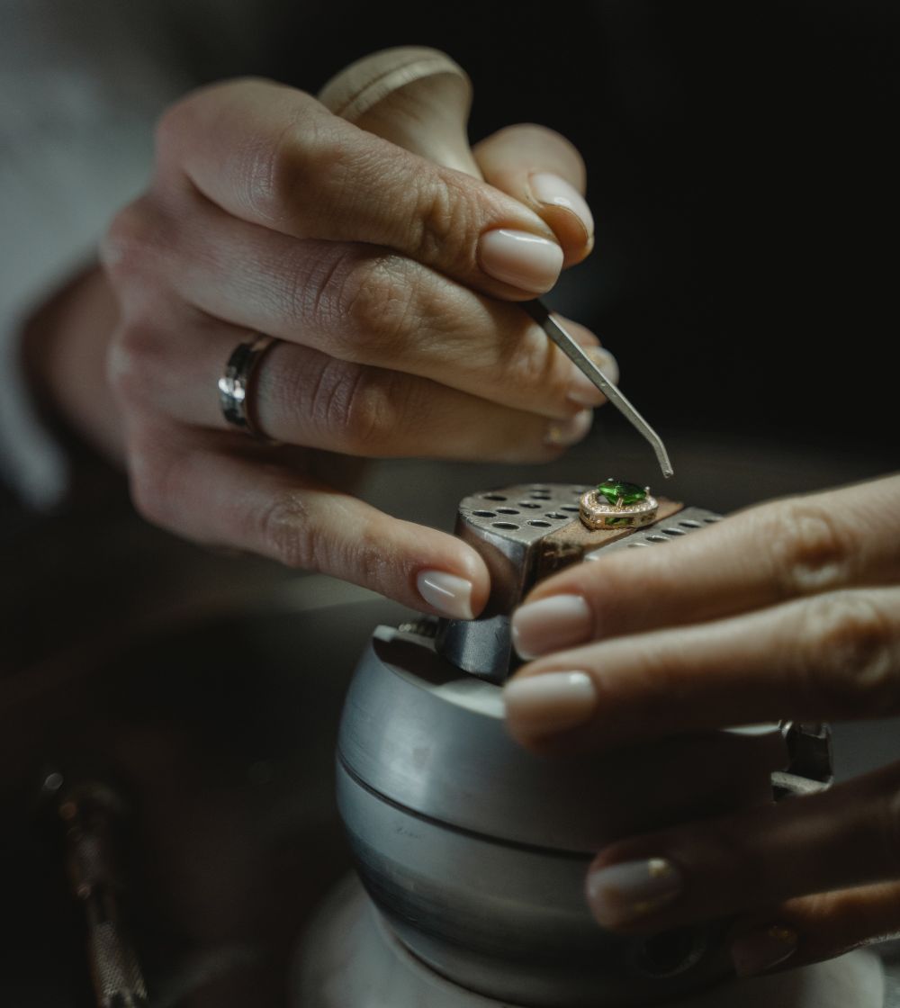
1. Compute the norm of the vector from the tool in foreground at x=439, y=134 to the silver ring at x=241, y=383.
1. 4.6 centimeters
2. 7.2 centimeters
2. 7.2 centimeters
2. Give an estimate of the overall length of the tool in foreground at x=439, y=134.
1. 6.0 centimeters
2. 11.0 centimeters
2. 11.0 centimeters
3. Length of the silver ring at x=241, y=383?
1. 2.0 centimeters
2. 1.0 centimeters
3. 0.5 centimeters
1. 2.0 centimeters
